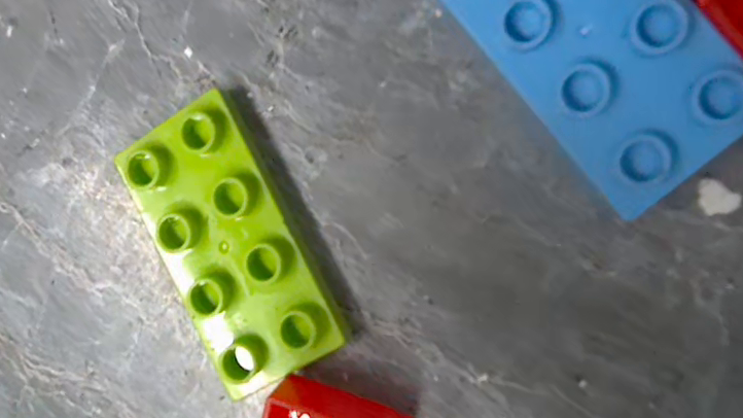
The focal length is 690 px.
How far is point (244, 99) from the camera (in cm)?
16.9
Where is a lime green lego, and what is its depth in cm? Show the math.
Pixel: (258, 301)
Edge pixels: (164, 124), (293, 370)
Span in pixels = √((293 - 164)² + (370 - 124)²) = 278 px
Physical span ≈ 6.2 cm
Distance from the camera = focal length · physical span / span in pixels = 690 · 6.2 / 278 = 15.4 cm
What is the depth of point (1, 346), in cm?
19.3
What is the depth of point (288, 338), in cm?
15.6
